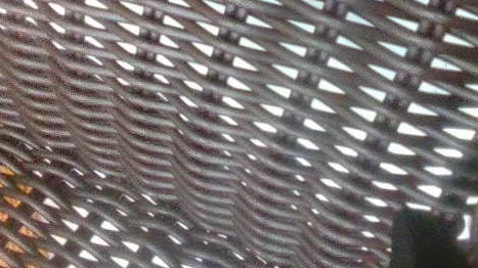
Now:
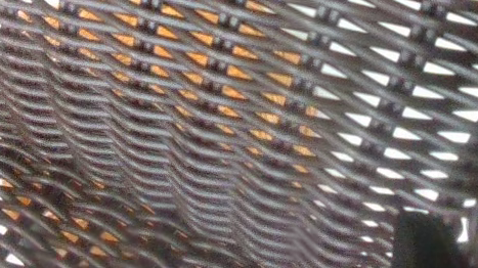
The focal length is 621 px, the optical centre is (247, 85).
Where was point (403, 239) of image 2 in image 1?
on the gripper
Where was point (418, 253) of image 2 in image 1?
on the gripper
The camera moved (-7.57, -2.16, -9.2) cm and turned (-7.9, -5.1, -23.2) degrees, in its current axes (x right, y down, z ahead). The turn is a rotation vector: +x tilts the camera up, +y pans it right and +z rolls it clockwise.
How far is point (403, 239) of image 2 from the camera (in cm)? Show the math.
Same point in image 1: it moves with the camera, so can't triangulate
Depth by eye ≈ 11.4 cm
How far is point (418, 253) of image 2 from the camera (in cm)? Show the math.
Same point in image 1: it moves with the camera, so can't triangulate
Depth by eye ≈ 10.4 cm
